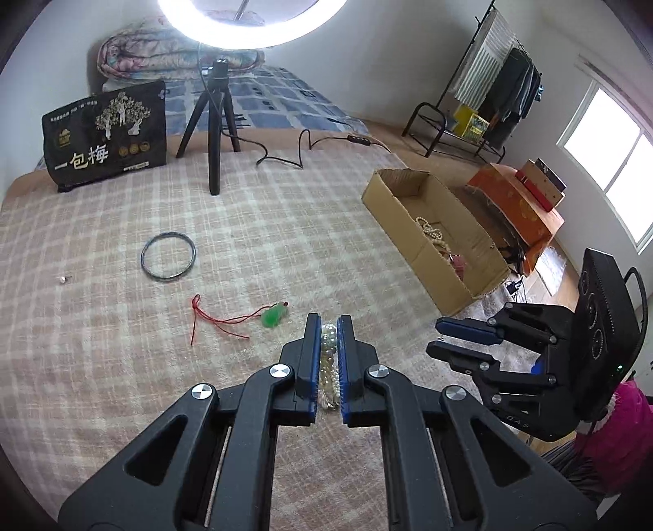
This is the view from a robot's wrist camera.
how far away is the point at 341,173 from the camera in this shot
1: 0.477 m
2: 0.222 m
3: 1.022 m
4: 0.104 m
1
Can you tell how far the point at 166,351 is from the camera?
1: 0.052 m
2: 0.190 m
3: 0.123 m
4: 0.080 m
2
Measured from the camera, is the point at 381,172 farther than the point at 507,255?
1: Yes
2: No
2
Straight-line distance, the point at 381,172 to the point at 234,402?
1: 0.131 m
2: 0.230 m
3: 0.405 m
3
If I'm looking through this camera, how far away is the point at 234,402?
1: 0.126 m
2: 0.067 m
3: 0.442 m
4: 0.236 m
2
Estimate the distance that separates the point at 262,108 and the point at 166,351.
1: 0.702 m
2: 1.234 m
1
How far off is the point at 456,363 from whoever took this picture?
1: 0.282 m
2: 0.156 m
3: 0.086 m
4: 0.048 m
2
